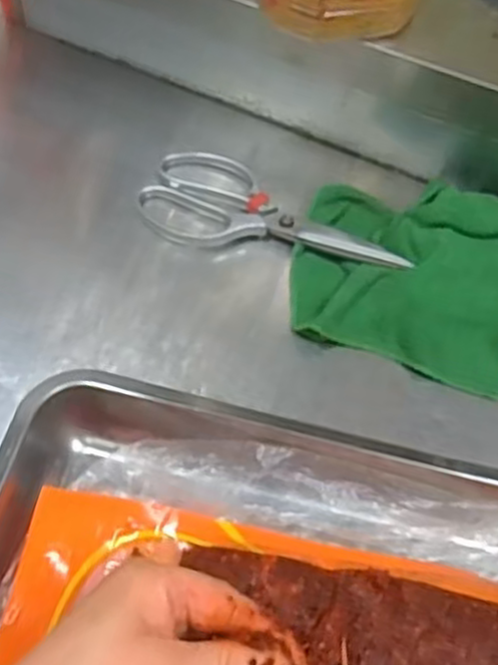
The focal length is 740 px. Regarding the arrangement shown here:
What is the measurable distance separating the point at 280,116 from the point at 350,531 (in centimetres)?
38.4

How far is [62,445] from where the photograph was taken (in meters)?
0.471

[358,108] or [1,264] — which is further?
[358,108]

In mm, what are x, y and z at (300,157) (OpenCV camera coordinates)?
(46, -157, 654)

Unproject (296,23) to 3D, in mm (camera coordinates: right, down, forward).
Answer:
(35, -229, 535)

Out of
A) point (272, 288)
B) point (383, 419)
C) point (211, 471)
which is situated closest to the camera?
point (211, 471)

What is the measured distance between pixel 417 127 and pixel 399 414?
0.254 metres

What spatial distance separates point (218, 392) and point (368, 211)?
20.6cm

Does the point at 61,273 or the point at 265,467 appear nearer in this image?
the point at 265,467

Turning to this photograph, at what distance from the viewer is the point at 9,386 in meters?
0.503

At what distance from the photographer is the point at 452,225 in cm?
59.3

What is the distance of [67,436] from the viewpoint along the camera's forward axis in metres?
0.473

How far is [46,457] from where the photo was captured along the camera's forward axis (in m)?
0.455

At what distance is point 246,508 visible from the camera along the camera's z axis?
45.7cm

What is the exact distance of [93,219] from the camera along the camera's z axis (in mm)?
580

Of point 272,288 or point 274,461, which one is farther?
point 272,288

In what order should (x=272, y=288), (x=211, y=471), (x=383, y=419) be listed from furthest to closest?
(x=272, y=288) > (x=383, y=419) > (x=211, y=471)

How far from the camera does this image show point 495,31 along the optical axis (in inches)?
22.07

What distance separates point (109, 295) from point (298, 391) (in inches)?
6.19

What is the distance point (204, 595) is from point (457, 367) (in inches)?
11.59

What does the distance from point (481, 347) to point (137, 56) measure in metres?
0.413

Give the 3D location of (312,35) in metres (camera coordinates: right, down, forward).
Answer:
(0.048, -0.225, 0.547)

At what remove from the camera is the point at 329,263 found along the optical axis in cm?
57.7
